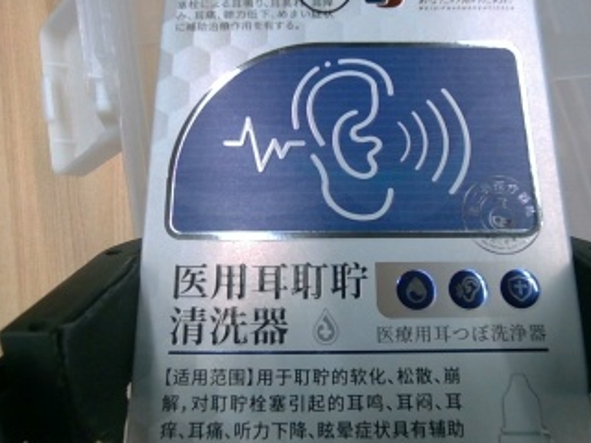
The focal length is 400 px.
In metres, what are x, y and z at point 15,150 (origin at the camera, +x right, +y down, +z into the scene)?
(-0.148, -0.038, 0.217)

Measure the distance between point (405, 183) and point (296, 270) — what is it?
2.6 centimetres

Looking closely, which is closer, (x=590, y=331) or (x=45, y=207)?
(x=590, y=331)

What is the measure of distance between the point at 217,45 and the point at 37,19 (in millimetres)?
212

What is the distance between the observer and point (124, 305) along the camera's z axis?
70 mm

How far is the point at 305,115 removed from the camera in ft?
0.260

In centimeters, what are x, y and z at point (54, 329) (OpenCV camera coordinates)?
(-3.3, 1.5, 5.6)

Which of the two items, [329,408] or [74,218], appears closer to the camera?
[329,408]

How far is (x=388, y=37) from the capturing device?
0.267 feet

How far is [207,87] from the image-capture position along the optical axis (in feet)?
0.268

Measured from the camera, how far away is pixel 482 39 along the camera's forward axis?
81 mm

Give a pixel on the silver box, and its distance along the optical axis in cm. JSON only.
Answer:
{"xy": [342, 222], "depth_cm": 7.4}

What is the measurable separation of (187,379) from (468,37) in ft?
0.282

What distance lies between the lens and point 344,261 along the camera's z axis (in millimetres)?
73

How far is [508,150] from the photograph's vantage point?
0.076 m

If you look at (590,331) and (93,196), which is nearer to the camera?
(590,331)

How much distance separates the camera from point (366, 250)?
7.3cm

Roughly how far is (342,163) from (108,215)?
0.179m
